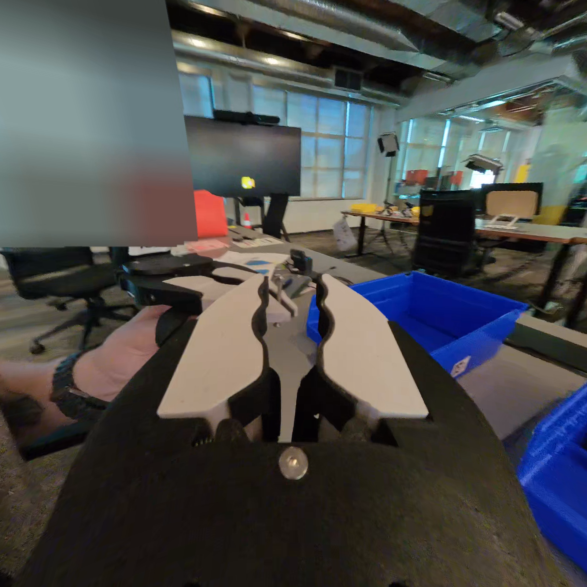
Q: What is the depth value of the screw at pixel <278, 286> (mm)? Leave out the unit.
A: 177
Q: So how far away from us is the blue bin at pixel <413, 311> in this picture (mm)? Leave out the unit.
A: 573
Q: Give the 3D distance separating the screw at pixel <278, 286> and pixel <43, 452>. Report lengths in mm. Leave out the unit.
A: 354
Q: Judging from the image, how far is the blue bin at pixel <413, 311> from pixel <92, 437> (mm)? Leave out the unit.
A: 609
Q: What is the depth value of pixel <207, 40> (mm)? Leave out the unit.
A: 3364
